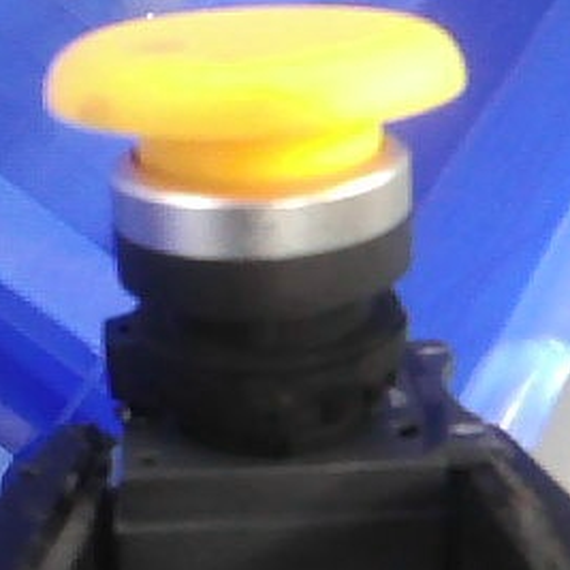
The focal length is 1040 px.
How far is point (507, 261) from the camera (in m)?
0.230
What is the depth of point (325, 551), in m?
0.103
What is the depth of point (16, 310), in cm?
18.2
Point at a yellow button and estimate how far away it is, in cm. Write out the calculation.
Location: (248, 101)
Endpoints: (48, 100), (447, 100)
Span in pixels = 447 - 48 = 399 px
Physical span ≈ 3.7 cm
Distance = focal length * physical span / span in pixels = 1040 * 3.7 / 399 = 9.6 cm
